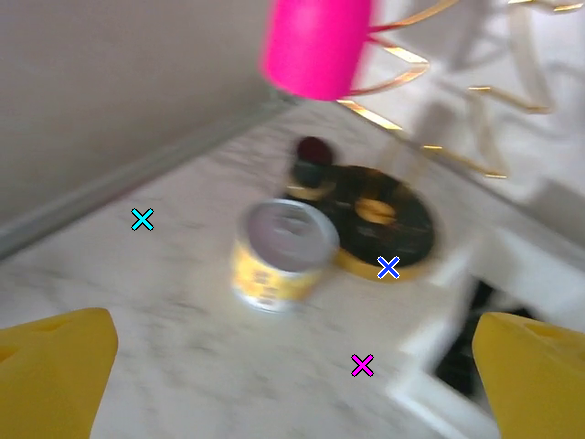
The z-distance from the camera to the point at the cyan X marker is 33.7 cm.
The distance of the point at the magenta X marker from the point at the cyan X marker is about 23.6 cm.
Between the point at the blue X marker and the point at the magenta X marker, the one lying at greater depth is the point at the blue X marker.
